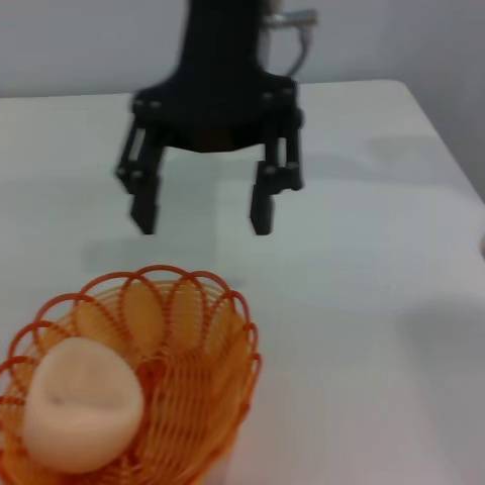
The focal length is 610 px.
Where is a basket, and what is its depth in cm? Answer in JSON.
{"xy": [178, 334], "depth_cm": 37.7}
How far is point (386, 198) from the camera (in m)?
0.551
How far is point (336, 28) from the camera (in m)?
0.809
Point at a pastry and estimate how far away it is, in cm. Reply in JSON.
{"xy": [82, 405], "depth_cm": 28.6}
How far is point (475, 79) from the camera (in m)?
0.813
